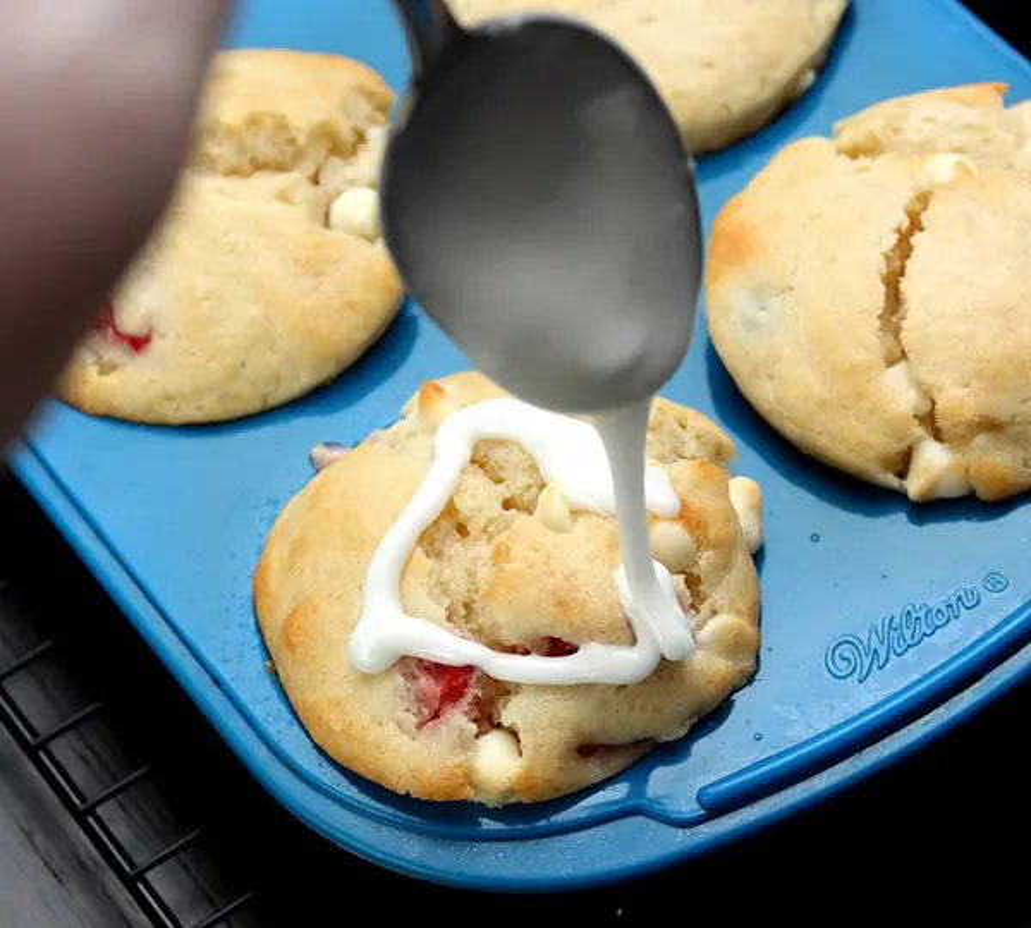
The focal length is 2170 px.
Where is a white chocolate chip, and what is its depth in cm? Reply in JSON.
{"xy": [748, 511], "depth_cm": 35.1}
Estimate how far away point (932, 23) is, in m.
0.409
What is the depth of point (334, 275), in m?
0.378
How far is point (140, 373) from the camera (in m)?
0.372
